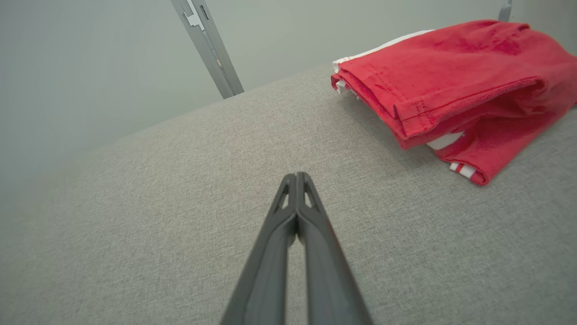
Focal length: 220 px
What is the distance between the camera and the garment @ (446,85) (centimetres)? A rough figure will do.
16 centimetres or so.
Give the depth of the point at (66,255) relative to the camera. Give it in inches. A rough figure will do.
Its depth is about 9 inches.
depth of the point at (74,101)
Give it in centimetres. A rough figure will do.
That's 64 centimetres.
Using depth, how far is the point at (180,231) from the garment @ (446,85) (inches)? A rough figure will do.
Roughly 10 inches in a straight line.
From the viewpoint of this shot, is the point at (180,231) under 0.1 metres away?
no
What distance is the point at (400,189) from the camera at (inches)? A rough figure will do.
Around 7 inches.
